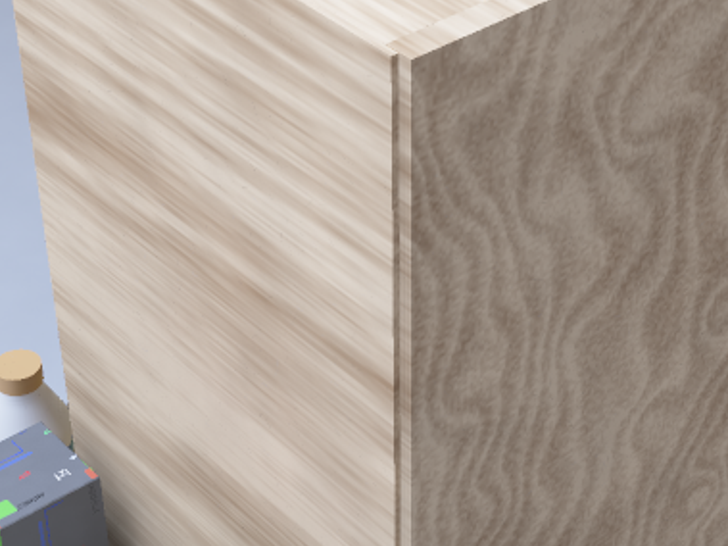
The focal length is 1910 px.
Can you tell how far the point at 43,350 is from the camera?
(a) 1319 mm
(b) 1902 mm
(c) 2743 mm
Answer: (c)
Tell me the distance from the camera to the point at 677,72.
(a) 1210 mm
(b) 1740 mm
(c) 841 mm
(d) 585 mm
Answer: (c)
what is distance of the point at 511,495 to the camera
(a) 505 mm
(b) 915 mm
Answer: (b)
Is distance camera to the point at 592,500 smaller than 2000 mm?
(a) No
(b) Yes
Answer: (b)
